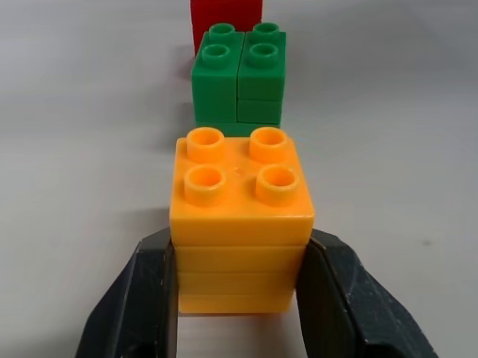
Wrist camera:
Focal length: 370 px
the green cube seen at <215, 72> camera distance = 5 in
